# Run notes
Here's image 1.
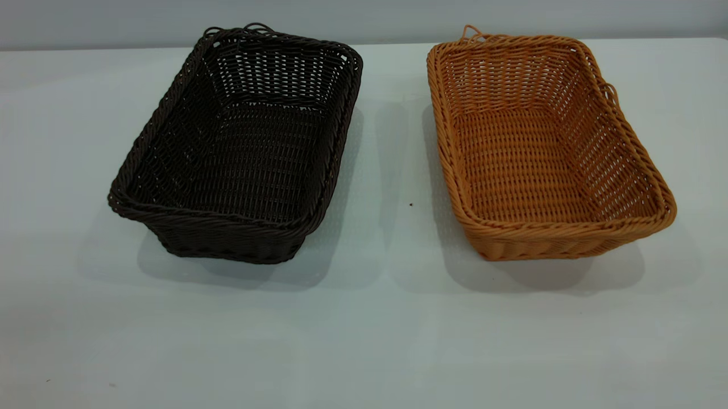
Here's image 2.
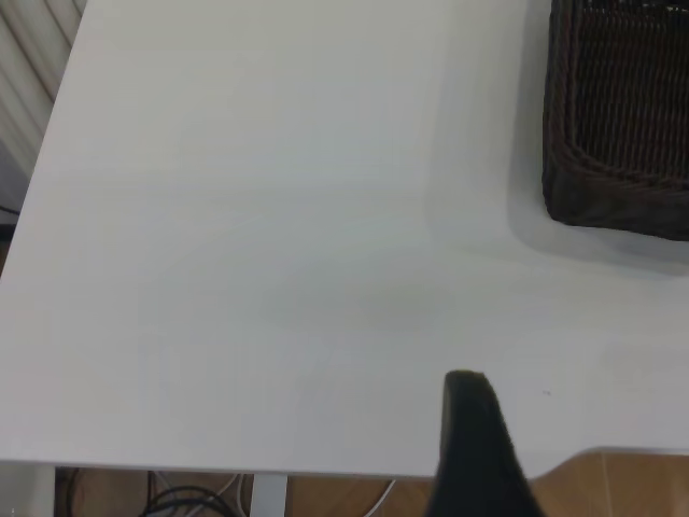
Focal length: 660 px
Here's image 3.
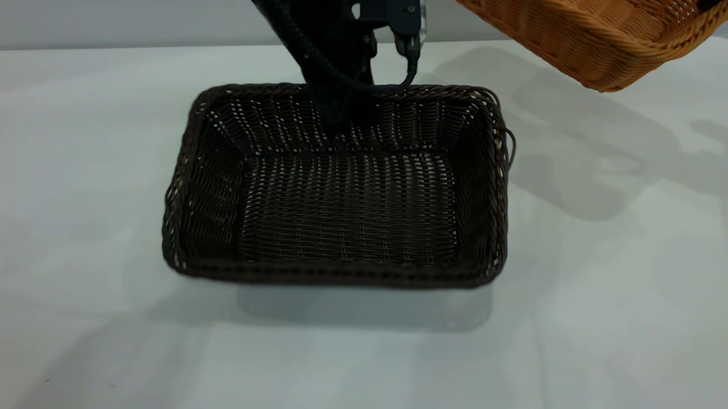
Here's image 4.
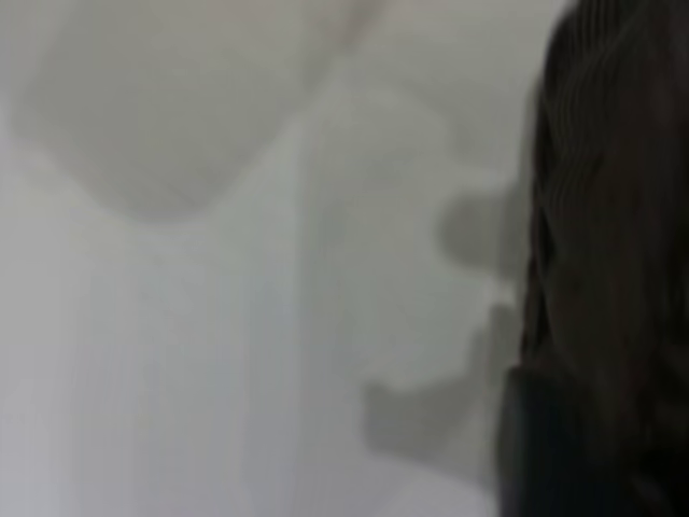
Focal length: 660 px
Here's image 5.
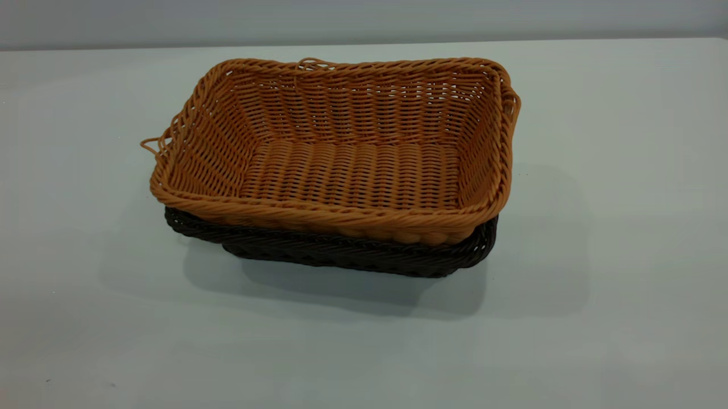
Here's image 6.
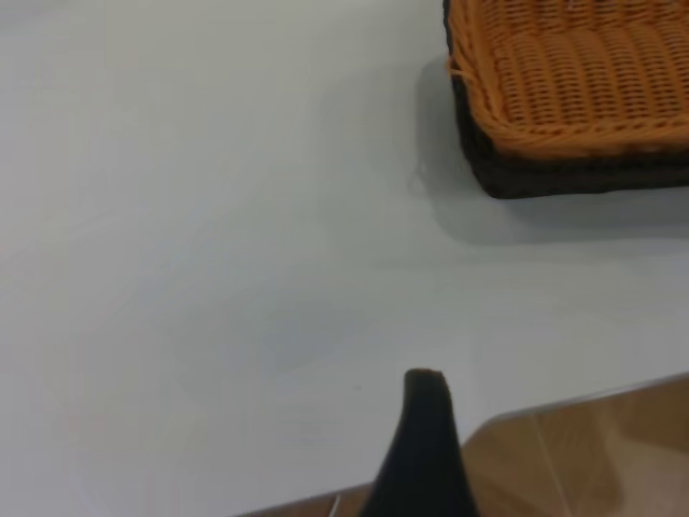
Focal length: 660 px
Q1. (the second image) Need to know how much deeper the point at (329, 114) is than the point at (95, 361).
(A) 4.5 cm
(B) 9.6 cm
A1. B

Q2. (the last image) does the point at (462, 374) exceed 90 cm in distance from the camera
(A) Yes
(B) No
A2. B

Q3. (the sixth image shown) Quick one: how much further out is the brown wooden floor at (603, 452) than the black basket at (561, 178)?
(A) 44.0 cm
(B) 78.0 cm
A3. B

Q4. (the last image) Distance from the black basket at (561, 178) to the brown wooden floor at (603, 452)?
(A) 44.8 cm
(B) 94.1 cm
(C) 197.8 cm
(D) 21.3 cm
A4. B

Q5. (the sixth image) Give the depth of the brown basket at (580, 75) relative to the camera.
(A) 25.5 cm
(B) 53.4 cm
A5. B

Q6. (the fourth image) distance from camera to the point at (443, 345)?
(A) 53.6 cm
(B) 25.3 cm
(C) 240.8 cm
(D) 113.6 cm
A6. B

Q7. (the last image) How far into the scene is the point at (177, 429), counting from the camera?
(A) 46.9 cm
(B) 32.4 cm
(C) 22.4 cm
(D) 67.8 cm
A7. A

